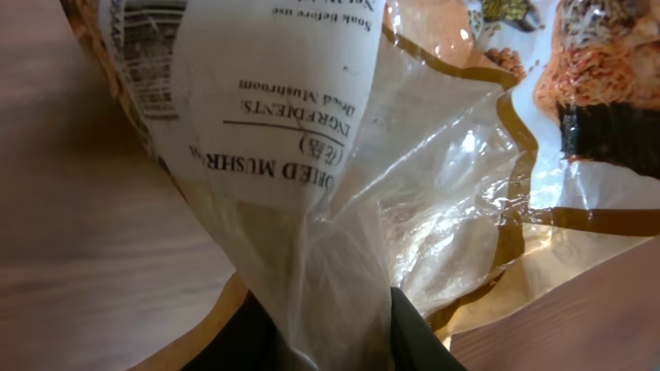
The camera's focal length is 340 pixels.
### which one closer to camera, point <133, 355> or point <33, 208>?
A) point <133, 355>
B) point <33, 208>
B)

### How far is point <464, 217> located from point <133, 355>?
A) 3 inches
B) 5 inches
C) 11 inches
D) 7 inches
C)

### For my depth test, please say which of point <554, 113> and point <38, 15> is the farther object.
A) point <38, 15>
B) point <554, 113>
B)

### What is the depth value of point <464, 217>?
A) 21 inches
B) 12 inches
C) 4 inches
D) 7 inches
B)

### Estimate how far from the lens point <35, 103> is.
A) 3 inches
B) 6 inches
B)

### How far does the camera sit from point <417, 38>?
A) 9 inches
B) 41 inches
C) 25 inches
D) 15 inches
A)

